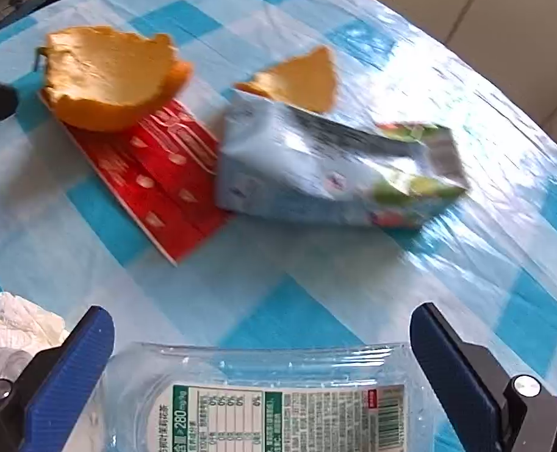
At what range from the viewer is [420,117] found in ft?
0.824

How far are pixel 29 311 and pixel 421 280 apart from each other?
0.194 metres

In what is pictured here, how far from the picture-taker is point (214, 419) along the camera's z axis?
0.101 meters

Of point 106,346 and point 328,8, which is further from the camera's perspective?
point 328,8

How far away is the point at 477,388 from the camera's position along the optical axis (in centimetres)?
7.1

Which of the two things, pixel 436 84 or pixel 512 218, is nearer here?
pixel 512 218

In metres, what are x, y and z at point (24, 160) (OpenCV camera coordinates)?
(-0.145, -0.036, 0.176)

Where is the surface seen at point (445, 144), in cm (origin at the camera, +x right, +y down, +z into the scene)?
(9.0, -4.2, 18.4)

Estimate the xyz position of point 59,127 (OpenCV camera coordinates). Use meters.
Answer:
(-0.130, -0.057, 0.190)

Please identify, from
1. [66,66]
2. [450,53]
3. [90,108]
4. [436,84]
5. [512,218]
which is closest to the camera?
[90,108]

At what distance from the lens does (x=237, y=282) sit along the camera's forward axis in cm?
17.3

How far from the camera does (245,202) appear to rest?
6.78 inches

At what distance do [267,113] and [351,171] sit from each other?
0.151 ft

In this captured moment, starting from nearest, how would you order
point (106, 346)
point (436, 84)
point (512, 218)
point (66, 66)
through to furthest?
point (106, 346), point (66, 66), point (512, 218), point (436, 84)

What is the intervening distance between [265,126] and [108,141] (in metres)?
0.096

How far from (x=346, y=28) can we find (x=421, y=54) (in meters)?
0.072

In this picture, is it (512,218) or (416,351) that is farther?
(512,218)

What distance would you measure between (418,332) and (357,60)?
22.9 centimetres

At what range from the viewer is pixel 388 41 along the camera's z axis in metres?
0.291

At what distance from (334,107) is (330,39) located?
8.0 centimetres

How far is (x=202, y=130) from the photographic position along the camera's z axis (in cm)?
20.8

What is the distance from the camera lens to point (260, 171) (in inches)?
6.11

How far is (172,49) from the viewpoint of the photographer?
0.632 feet
